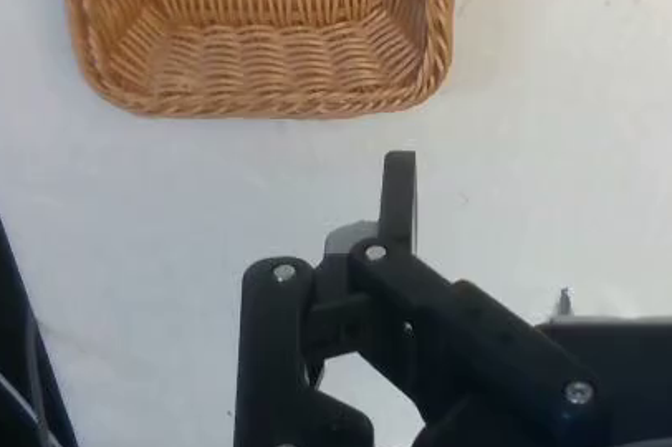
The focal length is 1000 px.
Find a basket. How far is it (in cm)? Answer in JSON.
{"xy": [280, 9], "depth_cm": 56.0}
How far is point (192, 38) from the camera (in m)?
0.565
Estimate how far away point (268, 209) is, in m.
0.669
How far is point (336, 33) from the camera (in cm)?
56.6
